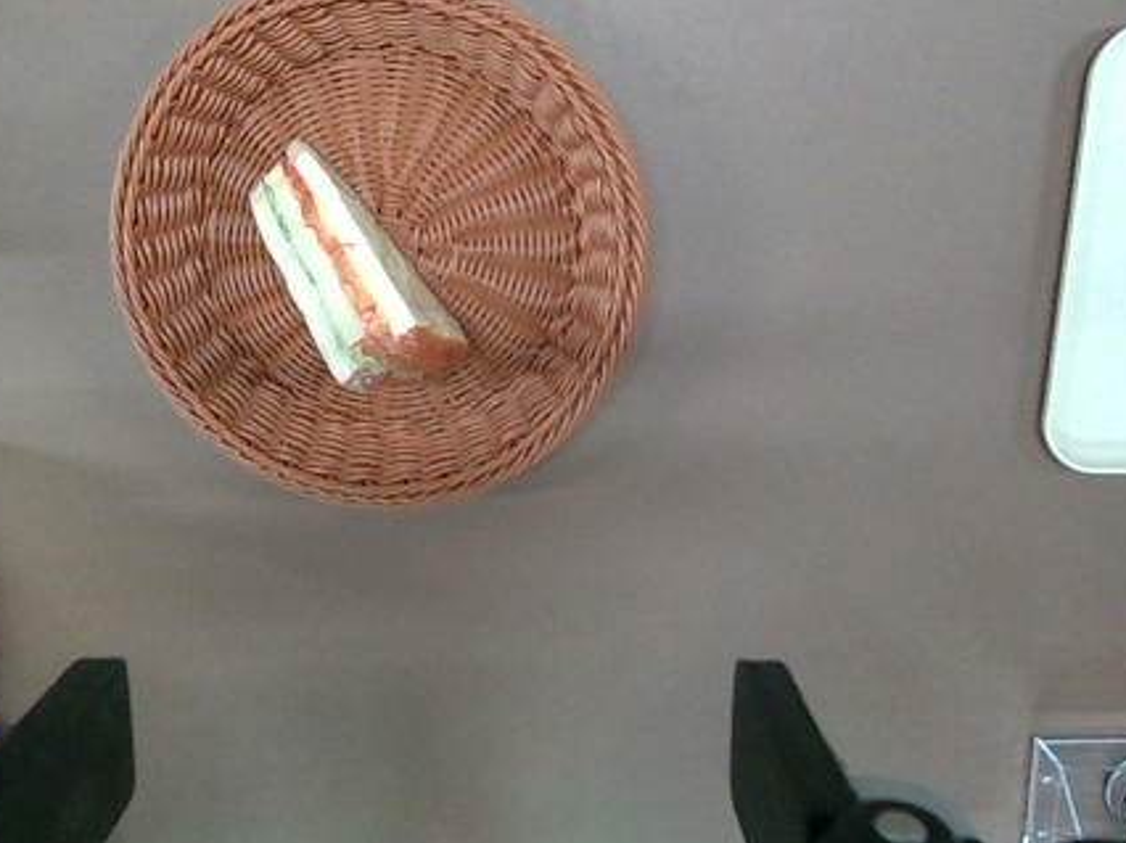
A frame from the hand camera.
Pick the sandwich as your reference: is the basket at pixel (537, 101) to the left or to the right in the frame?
right
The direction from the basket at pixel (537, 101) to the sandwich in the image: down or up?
down
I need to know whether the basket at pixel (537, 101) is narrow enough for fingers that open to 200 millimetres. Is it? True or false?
false
